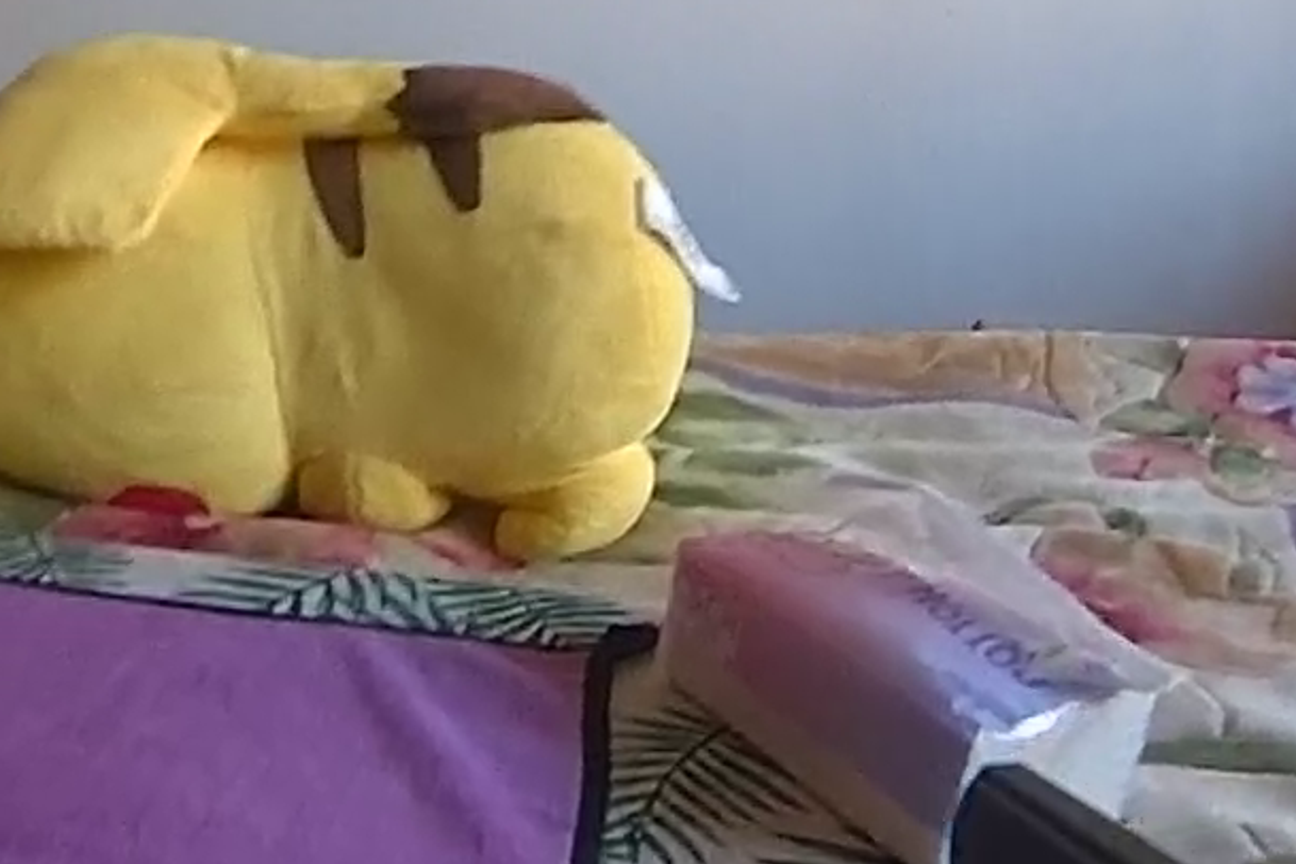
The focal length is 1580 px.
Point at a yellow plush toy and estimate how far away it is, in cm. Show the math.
Position in the image: (237, 279)
Opposite edges: (177, 488), (210, 43)
Size in pixels = √((210 - 177)² + (488 - 43)²) = 446 px
True size ≈ 20.9 cm
Distance = focal length × true size / size in pixels = 1580 × 20.9 / 446 = 74.0 cm
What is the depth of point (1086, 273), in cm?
161.5
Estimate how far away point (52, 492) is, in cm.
71.0
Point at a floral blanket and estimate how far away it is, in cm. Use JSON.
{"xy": [1288, 528], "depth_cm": 73.5}
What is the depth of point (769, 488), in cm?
77.5
